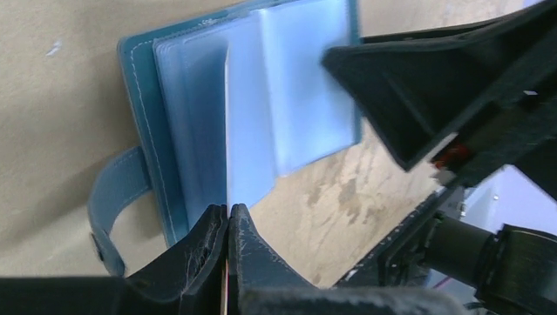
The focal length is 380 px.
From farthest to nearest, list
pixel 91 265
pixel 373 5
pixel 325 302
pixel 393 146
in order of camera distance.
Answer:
1. pixel 373 5
2. pixel 393 146
3. pixel 91 265
4. pixel 325 302

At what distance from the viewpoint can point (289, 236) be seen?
0.868ft

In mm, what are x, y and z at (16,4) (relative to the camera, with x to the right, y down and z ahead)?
(-85, -50, 113)

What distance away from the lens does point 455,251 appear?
1.340 feet

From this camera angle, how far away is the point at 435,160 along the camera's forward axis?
0.189m

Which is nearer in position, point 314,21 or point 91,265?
point 91,265

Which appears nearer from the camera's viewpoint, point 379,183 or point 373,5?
point 373,5

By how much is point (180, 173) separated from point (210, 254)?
0.078 meters

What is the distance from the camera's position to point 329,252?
0.315m

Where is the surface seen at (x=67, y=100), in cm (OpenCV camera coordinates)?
(-7.9, -2.1, 13.3)

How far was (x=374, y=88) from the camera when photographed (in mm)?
205

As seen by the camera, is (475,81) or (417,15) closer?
(475,81)

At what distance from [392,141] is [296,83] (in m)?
0.060

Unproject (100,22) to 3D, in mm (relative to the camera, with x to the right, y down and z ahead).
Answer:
(-67, -51, 134)

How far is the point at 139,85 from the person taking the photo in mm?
142

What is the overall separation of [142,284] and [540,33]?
16.0 centimetres

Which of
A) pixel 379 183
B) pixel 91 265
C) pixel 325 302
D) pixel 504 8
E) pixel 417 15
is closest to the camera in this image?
pixel 325 302

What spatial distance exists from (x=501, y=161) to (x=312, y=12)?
4.61 inches

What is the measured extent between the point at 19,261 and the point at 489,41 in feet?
0.668

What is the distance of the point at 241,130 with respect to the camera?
0.604ft

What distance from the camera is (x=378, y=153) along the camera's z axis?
1.085 ft

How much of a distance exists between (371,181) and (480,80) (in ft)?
0.577

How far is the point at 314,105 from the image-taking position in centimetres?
22.0
